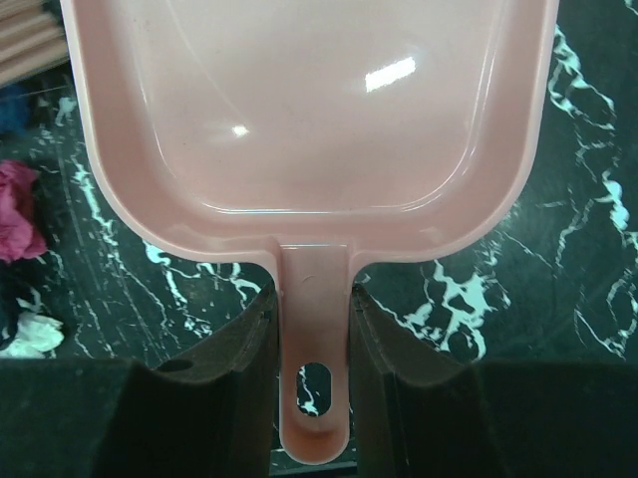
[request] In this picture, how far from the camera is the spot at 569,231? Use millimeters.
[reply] about 227mm
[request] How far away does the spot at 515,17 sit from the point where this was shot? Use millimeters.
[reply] about 117mm
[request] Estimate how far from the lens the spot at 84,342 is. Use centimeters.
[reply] about 30.8cm
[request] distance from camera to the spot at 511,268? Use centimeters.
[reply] about 23.9cm
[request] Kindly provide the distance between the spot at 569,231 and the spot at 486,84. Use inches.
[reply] about 5.6in
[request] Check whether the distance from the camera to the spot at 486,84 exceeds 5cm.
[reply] yes
